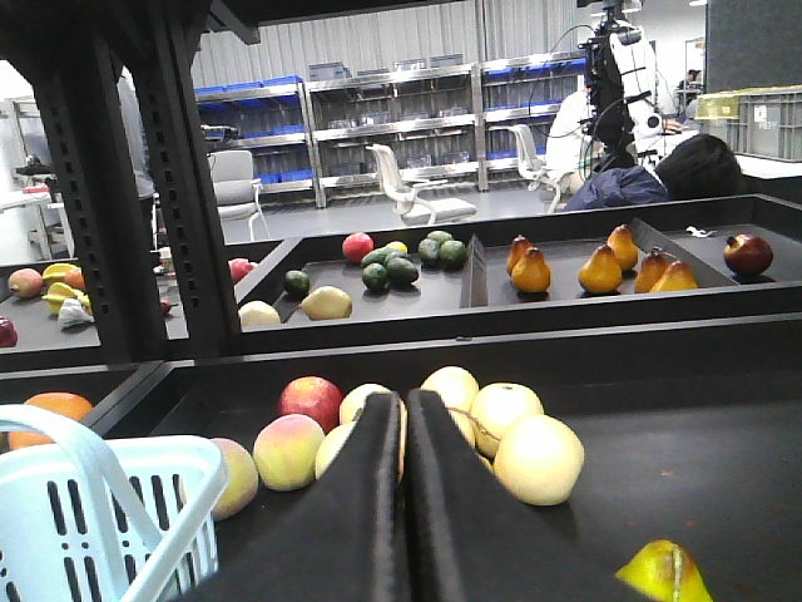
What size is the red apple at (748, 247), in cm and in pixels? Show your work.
Physical size ≈ 7.5 cm
Endpoints: (748, 233), (748, 275)
Apparent size = 275 - 233 = 42 px
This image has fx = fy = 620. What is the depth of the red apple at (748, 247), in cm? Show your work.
Depth = focal length * physical size / apparent size = 620 * 7.5 / 42 = 110.7 cm
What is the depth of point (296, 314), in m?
1.186
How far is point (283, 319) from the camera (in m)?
1.205
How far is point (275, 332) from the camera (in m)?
0.931
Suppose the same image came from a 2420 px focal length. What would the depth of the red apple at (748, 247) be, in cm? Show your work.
Depth = focal length * physical size / apparent size = 2420 * 7.5 / 42 = 432.1 cm
